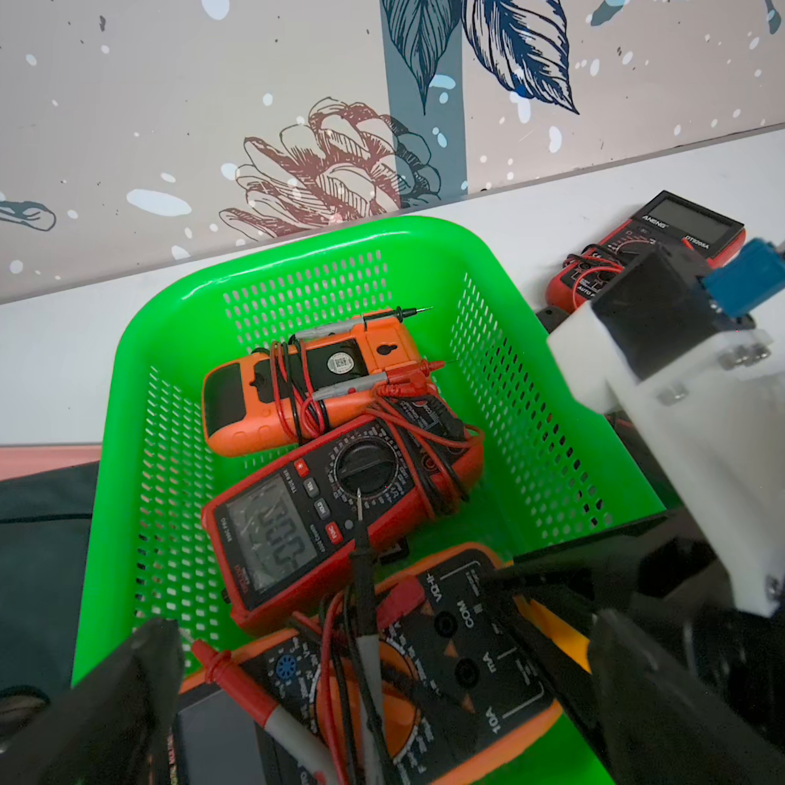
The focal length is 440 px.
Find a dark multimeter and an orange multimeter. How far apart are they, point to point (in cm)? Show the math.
Dark multimeter: pixel (670, 219), depth ≈ 41.0 cm
Orange multimeter: pixel (256, 401), depth ≈ 31.6 cm
Gap across the image ≈ 39.0 cm
Depth gap = 41.0 - 31.6 = 9.4 cm
Distance = sqrt(gap across the image^2 + depth gap^2) = sqrt(39.0^2 + 9.4^2) = 40.1 cm
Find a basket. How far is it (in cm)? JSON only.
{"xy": [560, 486], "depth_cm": 25.0}
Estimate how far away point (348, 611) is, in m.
0.188
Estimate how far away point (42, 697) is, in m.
0.266
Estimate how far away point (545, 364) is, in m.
0.257
